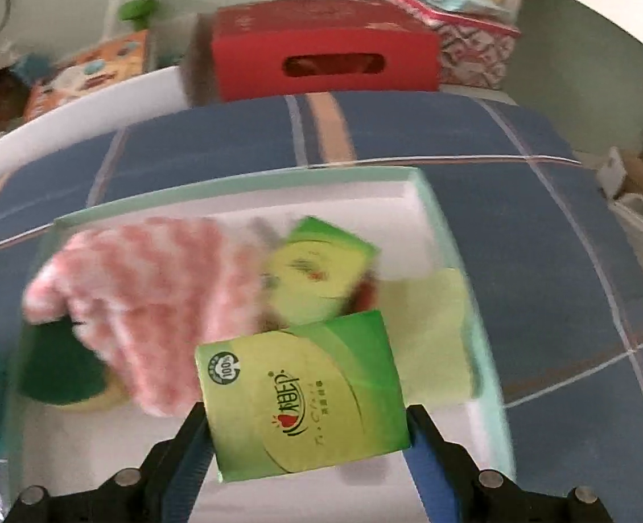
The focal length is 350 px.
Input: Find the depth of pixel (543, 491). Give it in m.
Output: 0.150 meters
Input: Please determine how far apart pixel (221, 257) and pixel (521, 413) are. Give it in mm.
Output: 201 millimeters
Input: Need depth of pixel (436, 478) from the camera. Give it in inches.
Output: 3.0 inches
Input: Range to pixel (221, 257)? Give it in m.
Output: 0.164 meters
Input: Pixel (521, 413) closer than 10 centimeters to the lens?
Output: No
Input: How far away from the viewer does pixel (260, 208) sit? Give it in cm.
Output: 26.4 centimeters
